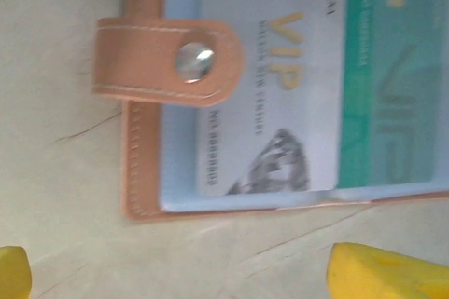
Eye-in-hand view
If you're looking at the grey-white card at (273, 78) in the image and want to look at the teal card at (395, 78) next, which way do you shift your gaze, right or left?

right

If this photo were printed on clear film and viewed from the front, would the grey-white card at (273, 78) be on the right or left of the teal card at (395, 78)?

left

